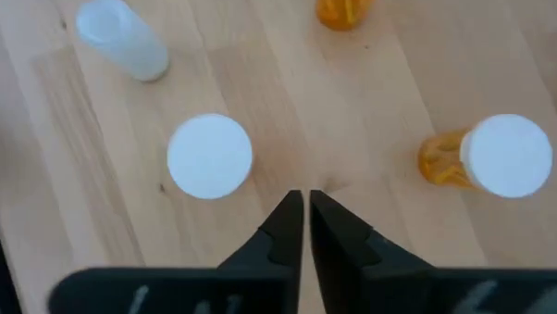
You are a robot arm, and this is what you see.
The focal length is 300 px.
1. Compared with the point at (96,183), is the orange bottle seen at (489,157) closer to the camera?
yes
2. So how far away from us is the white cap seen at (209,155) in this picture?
15.4 cm
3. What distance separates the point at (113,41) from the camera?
16.5 cm
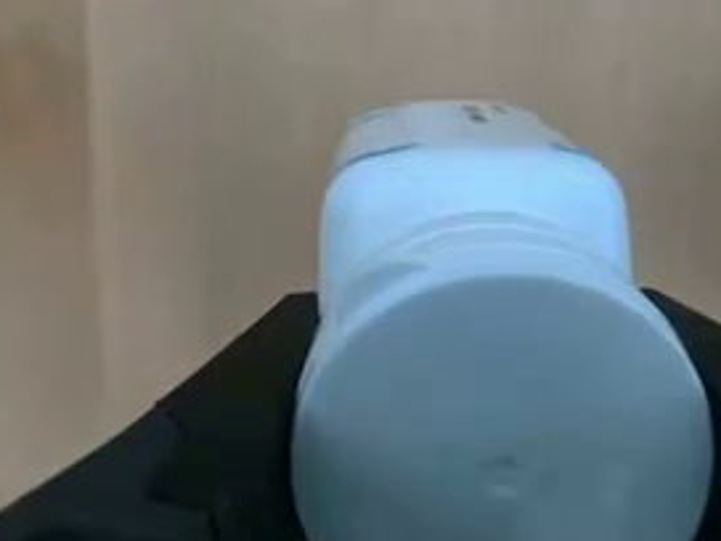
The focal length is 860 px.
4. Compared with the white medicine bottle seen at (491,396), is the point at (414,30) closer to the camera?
no
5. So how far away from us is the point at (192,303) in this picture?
31.3 cm
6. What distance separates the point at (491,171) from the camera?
9.6 cm
